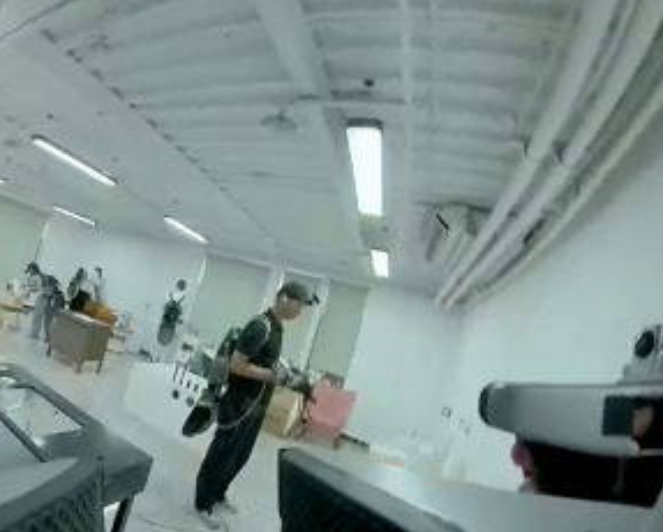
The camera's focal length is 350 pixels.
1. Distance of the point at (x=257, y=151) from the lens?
The depth is 297.2 cm.
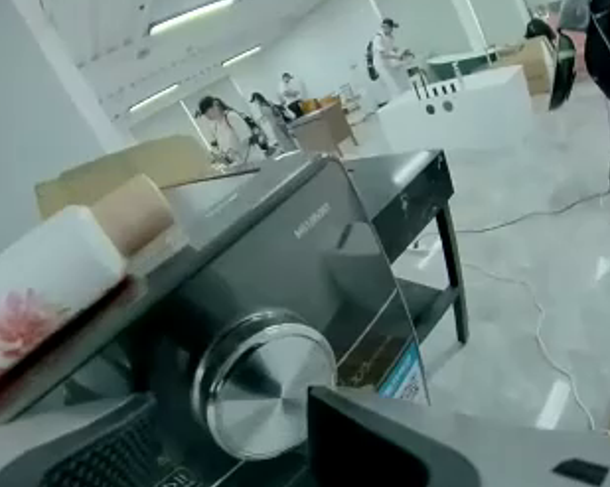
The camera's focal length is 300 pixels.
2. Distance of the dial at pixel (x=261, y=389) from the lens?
The depth is 11.7 cm.
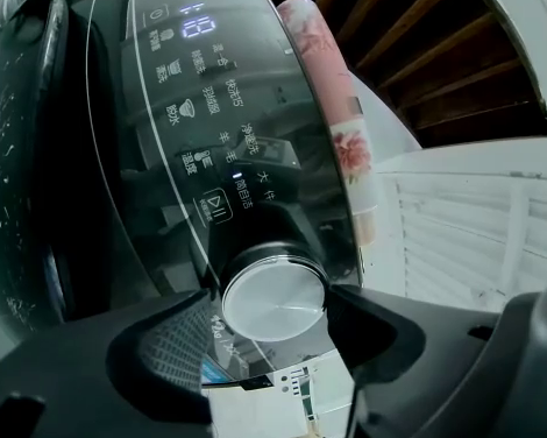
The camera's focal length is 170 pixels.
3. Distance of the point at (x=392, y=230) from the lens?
The depth is 239.2 cm.
